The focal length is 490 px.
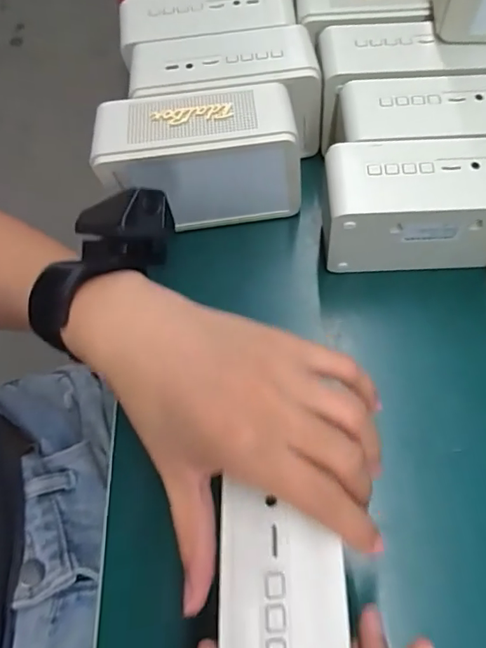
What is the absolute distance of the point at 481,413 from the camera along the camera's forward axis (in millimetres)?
351

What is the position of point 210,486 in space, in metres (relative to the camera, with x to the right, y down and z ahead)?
(-0.013, 0.072, 0.259)

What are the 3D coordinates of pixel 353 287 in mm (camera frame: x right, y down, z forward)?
(88, -31, 386)

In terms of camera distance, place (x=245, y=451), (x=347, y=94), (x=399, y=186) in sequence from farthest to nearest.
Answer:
(x=347, y=94), (x=399, y=186), (x=245, y=451)

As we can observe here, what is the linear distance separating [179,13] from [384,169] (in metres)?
0.21

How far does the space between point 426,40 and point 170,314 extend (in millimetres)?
269

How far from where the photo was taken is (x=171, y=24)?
1.151 feet

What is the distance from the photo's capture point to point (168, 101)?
33.0cm

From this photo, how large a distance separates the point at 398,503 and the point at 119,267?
23.0cm

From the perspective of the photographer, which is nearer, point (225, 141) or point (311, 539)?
point (311, 539)

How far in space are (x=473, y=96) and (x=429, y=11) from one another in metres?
0.09

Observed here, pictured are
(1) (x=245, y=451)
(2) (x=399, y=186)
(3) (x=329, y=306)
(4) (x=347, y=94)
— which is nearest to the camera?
(1) (x=245, y=451)

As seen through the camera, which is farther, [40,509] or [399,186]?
[40,509]

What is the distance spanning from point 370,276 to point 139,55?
24.4cm

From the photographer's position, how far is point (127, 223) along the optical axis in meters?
0.27

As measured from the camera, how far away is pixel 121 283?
0.27 metres

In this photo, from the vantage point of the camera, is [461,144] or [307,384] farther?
[461,144]

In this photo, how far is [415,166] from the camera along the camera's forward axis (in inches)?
11.41

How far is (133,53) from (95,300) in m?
0.20

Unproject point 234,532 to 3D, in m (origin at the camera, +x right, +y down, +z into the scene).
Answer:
(-0.001, 0.088, 0.248)

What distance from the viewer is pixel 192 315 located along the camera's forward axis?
10.29 inches

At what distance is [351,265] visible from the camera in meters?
0.37

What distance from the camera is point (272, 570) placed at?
24.2 cm
